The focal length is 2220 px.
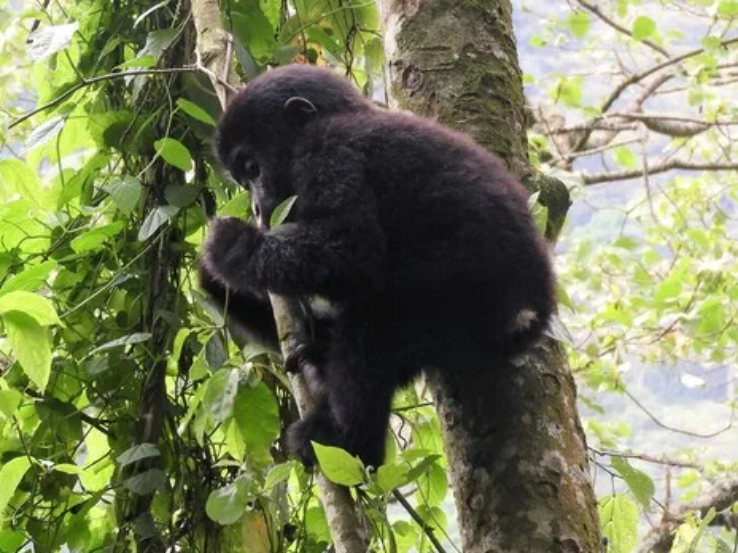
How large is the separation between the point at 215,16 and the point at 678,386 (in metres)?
15.9

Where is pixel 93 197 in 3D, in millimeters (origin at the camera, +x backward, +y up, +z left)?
(-5764, 205, 717)

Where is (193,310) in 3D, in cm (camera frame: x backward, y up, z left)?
(-539, -8, 43)

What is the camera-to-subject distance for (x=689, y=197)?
567 inches

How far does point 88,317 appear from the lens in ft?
17.8

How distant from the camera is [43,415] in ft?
16.6

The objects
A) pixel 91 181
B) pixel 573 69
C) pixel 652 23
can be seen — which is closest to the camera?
pixel 91 181

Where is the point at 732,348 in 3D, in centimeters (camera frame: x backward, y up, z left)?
(-1263, -41, -206)

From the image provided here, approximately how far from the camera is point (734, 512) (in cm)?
1128

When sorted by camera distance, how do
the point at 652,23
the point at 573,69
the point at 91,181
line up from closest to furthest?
the point at 91,181 → the point at 652,23 → the point at 573,69

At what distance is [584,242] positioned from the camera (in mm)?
11150

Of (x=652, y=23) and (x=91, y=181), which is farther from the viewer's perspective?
(x=652, y=23)

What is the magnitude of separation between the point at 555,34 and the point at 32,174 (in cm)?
1033

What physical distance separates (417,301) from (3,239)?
108 centimetres

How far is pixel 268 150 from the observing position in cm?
540

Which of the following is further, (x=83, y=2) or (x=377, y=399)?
(x=83, y=2)

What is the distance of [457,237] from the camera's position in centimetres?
485

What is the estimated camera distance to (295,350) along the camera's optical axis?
4649mm

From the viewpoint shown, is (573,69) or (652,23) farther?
(573,69)

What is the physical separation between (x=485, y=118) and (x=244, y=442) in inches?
34.1

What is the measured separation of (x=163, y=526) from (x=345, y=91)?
4.06 ft

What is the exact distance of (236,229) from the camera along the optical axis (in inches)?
199

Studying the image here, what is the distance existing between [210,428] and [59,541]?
1.44 ft
